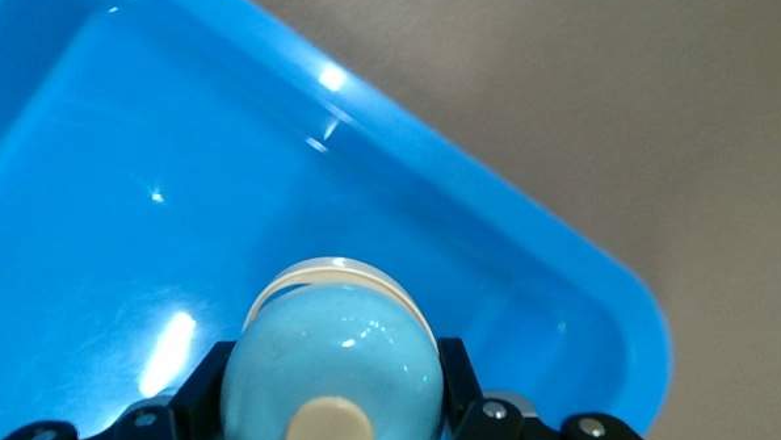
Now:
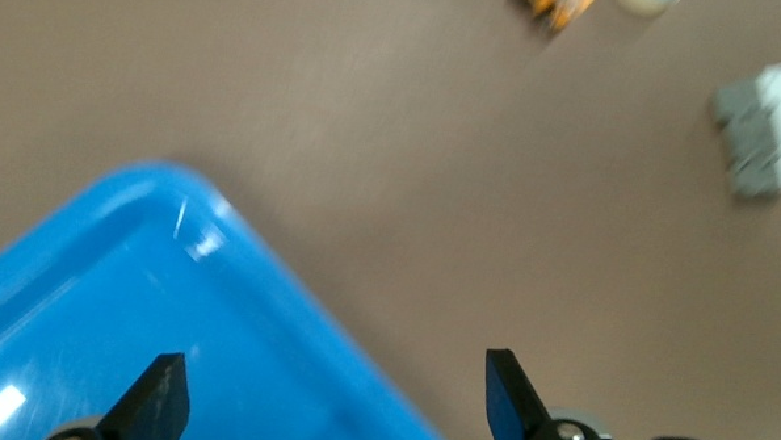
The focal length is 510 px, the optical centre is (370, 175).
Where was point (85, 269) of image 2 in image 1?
[38, 89]
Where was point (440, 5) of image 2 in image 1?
out of view
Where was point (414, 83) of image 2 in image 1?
out of view
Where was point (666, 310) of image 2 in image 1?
out of view
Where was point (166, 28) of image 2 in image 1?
out of view
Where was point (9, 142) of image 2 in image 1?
out of view
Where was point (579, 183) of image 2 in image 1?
out of view
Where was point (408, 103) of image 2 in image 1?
out of view
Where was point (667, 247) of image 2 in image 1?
out of view
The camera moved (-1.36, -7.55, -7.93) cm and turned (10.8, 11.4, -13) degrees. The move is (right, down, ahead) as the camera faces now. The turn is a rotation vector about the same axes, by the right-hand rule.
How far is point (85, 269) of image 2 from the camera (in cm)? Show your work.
In image 1: (38, 89)
Lens distortion: small
Corrected for the turn = (38, 89) rotated by (-10.8, -11.4, 13) degrees = (-93, 85)
Disparity in y = 85 − 269 = -184 px
Pixels from centre = 85 − 175 = -90 px
Depth = (focal length × move down − pixels from centre × move ahead) ÷ disparity = (510 × (-7.55) − (-90) × (-7.93)) ÷ (-184) = (-3850.5 − 713.7) ÷ (-184) = -4564.2 ÷ (-184) = 24.8 cm
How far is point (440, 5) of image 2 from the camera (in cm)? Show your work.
In image 1: out of view, so can't triangulate
Estimated depth ≈ 31.9 cm
